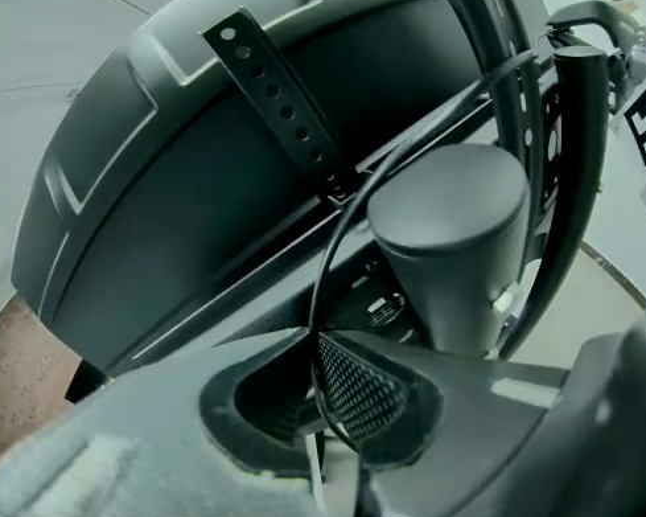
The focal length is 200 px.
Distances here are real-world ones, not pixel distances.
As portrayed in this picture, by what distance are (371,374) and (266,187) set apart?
0.125 metres

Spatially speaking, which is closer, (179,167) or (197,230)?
(179,167)

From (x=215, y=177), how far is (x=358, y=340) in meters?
0.131

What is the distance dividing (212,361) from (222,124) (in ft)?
0.436

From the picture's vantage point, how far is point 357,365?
0.081m

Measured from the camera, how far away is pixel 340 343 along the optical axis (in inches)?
3.74

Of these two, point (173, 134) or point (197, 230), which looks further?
point (197, 230)

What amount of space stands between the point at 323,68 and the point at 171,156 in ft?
0.391

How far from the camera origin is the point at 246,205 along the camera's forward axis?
0.131 meters

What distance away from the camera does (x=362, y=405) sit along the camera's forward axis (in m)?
0.079

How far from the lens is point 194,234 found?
5.13 inches

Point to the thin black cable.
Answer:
(341, 229)

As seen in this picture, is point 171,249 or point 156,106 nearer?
point 156,106

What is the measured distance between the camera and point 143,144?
8.9cm

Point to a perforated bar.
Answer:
(274, 95)

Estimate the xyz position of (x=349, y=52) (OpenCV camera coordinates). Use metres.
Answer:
(0.021, -0.141, 0.095)

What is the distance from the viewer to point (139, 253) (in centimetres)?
12.4

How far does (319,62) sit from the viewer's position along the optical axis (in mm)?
96

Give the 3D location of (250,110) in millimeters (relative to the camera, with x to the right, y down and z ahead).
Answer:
(-46, -94, 102)
